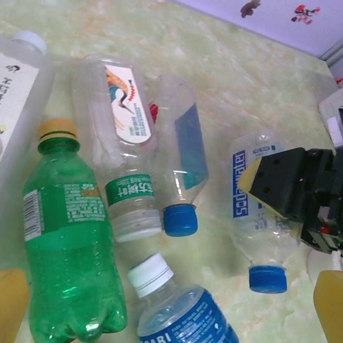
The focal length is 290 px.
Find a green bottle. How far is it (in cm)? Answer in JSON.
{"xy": [72, 251], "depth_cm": 18.1}
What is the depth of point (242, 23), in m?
0.595
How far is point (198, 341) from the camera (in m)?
0.186
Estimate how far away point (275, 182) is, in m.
0.244
